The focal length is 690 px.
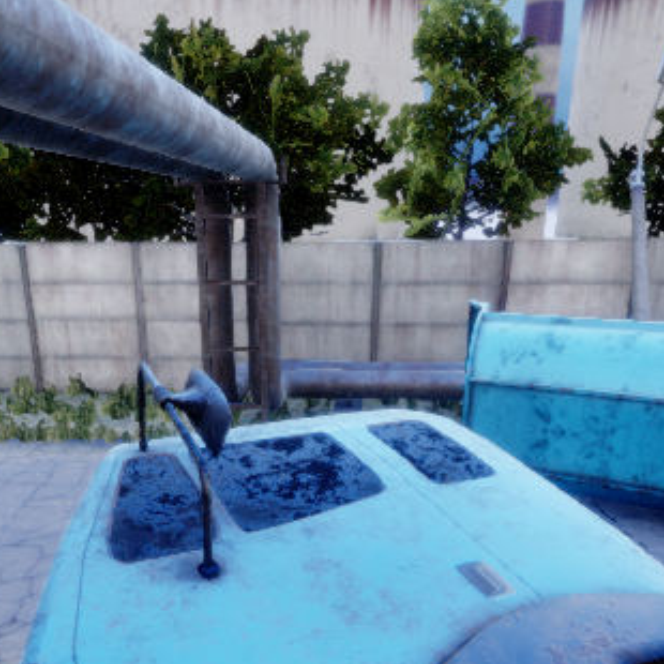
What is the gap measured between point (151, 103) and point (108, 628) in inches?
159

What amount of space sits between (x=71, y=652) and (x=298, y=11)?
84.1 m

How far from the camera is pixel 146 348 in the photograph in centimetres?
1737

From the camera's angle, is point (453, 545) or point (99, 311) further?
point (99, 311)

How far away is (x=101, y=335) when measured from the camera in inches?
684

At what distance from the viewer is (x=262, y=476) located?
3.63m

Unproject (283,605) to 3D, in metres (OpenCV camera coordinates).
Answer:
(-0.15, 0.86, 2.03)

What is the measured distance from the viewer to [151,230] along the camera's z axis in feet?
64.2

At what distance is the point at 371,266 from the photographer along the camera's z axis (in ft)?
54.8

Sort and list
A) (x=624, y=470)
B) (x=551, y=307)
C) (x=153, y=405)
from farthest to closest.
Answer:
(x=551, y=307) > (x=153, y=405) > (x=624, y=470)

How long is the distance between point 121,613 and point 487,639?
3.60 feet

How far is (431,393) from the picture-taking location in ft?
46.4

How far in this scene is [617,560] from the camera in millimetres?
2474

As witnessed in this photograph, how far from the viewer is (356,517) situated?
2.56 metres

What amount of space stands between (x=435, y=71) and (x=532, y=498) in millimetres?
19996

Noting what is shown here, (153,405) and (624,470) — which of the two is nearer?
(624,470)

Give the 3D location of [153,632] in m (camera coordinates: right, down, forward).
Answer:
(-0.53, 0.88, 1.85)

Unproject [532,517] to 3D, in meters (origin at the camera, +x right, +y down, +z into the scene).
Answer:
(0.79, 0.74, 2.69)

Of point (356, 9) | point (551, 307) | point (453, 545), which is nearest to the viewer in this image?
point (453, 545)

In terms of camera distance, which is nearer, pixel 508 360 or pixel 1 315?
pixel 508 360

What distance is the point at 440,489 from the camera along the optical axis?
2.83 metres

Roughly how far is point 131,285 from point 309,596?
52.4 ft

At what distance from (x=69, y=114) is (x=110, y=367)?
561 inches
